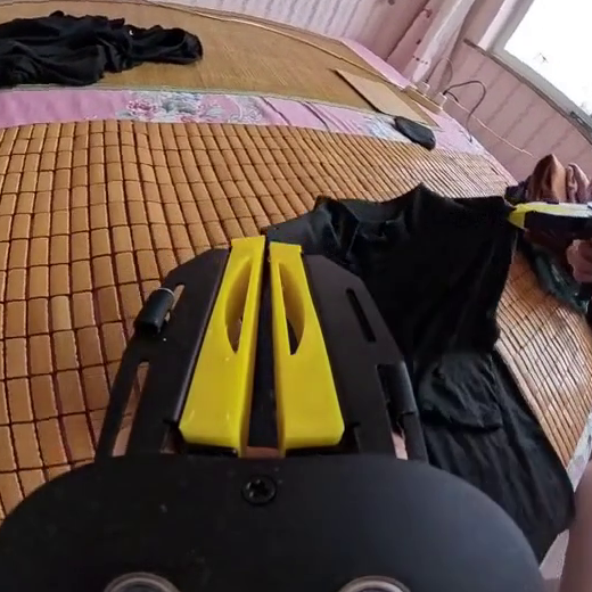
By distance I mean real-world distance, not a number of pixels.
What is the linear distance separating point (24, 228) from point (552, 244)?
1.056 metres

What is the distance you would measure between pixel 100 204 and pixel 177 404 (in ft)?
1.299

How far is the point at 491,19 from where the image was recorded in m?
1.288

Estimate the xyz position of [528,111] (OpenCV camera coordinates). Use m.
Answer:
(1.394, -0.994, 1.374)

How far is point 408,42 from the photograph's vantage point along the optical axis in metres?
1.604

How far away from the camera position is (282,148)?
0.591 m

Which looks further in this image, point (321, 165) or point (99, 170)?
point (321, 165)

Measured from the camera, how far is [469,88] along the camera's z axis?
1.597 meters

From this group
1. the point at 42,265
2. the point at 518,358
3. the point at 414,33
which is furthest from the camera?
the point at 414,33

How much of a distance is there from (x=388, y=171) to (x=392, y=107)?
51.6 centimetres

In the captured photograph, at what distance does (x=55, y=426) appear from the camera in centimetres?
22.9

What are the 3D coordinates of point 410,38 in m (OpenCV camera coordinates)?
(0.801, -1.641, 1.581)

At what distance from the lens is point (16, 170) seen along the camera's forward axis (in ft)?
1.063

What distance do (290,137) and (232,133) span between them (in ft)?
0.440

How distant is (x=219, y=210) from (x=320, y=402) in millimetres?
415

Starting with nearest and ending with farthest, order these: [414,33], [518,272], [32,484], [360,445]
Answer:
[360,445], [32,484], [518,272], [414,33]

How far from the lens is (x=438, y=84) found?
1730mm

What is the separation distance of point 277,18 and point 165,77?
1.197 m

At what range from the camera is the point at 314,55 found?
107.9cm

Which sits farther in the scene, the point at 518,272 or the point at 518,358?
the point at 518,272

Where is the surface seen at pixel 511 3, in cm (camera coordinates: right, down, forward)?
(145.2, -174.3, 119.4)

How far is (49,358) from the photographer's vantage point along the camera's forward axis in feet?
0.831
